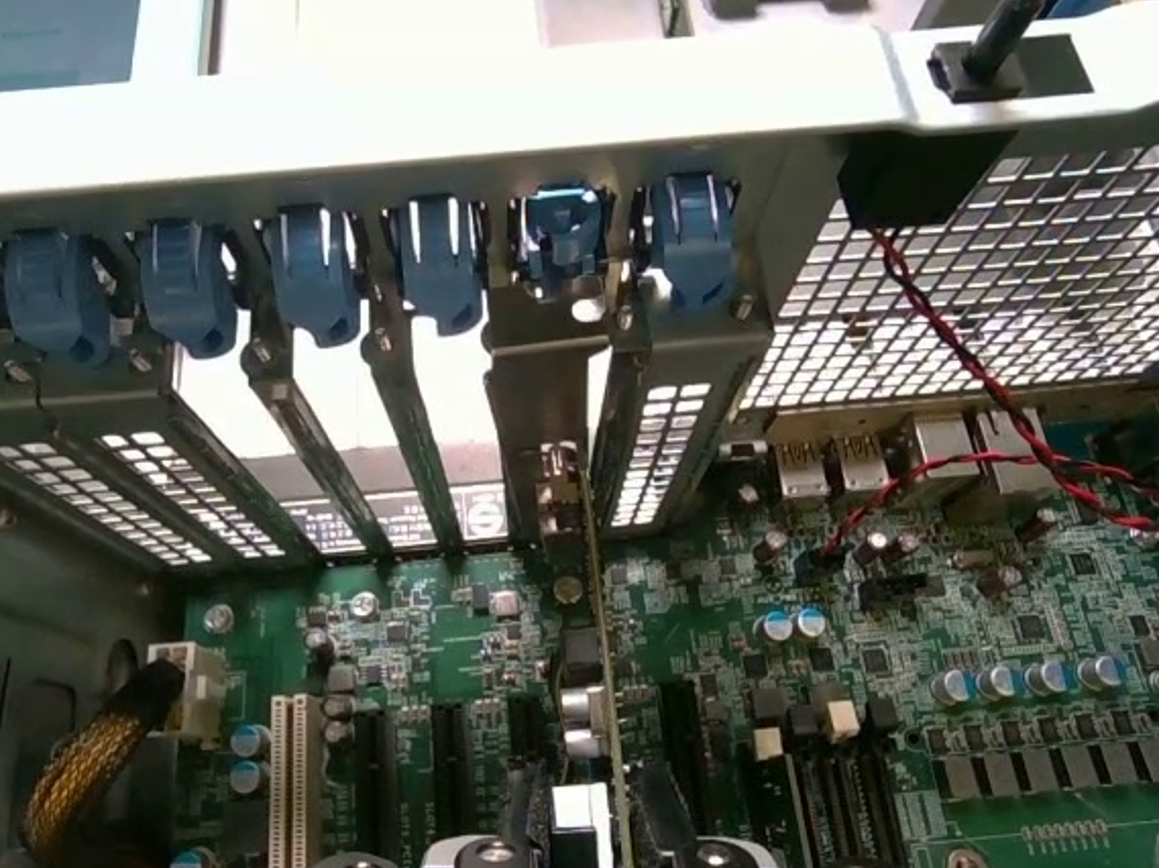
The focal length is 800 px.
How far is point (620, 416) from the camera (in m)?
0.157
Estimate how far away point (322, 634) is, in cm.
22.2
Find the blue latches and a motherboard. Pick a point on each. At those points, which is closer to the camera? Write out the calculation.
Blue latches: at (432, 251), depth: about 12.3 cm
Motherboard: at (933, 640), depth: about 22.2 cm
Comparison: 12.3 < 22.2
Answer: blue latches
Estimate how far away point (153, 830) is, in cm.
20.5
